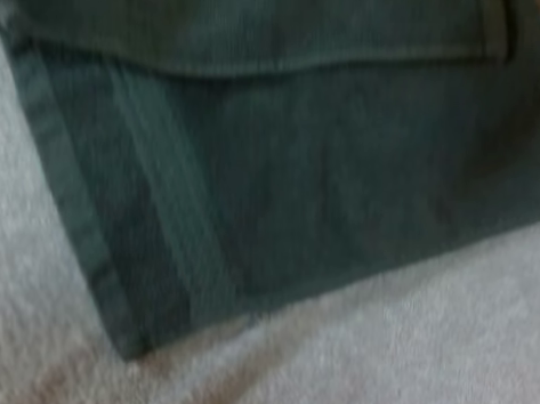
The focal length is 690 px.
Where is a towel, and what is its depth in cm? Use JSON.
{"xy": [287, 138], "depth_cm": 36.2}
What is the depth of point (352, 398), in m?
0.35
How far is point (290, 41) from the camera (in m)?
0.37
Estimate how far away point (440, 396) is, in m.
0.35
